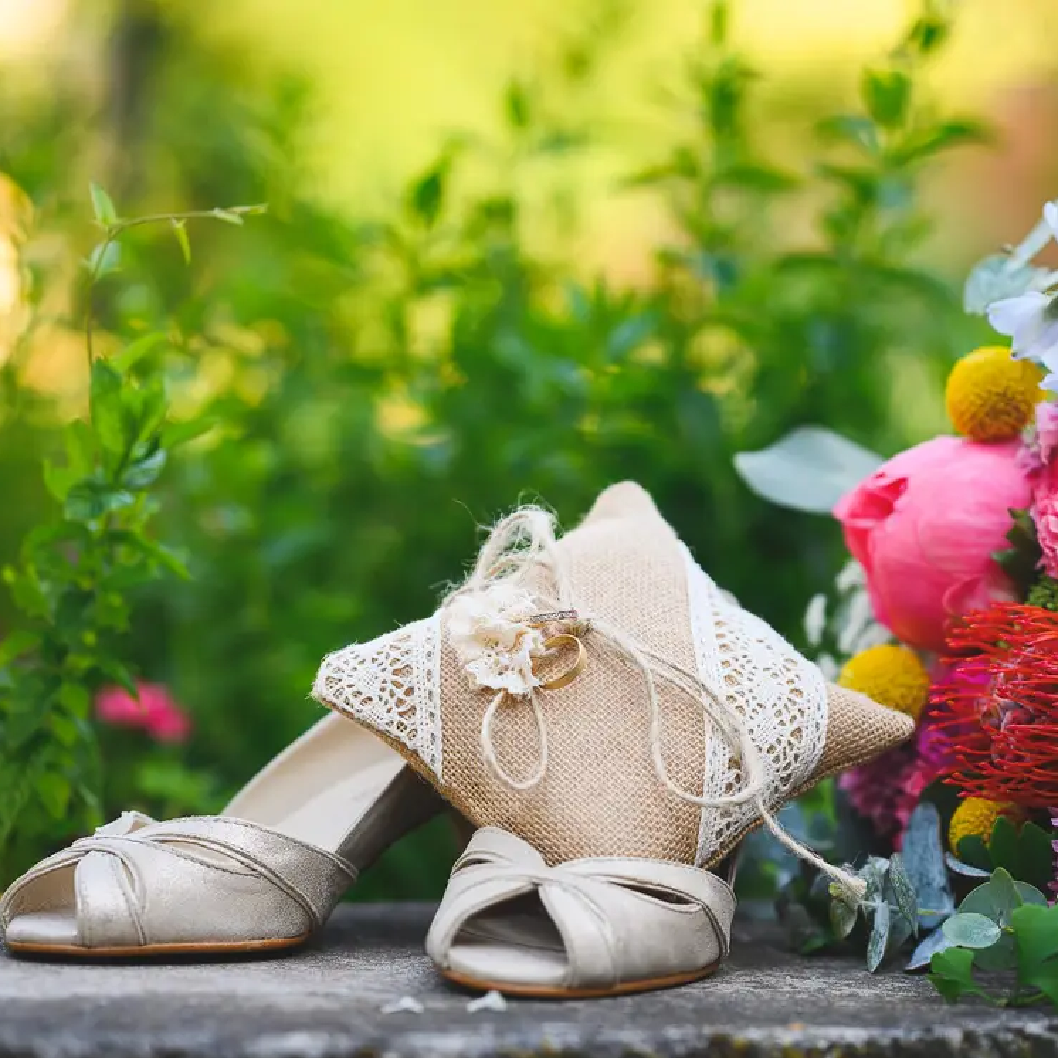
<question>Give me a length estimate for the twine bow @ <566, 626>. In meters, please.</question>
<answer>Estimated 0.18 m.</answer>
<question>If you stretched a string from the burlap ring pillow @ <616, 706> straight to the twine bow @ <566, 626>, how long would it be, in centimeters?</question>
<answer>Around 3 cm, point to point.</answer>
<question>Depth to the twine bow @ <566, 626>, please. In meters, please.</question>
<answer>I'd estimate 0.72 m.</answer>
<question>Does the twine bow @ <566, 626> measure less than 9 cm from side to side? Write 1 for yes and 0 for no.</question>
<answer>1</answer>
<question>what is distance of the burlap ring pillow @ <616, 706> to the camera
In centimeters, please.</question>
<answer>The depth is 72 cm.</answer>
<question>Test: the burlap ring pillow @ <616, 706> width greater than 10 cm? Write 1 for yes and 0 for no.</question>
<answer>1</answer>
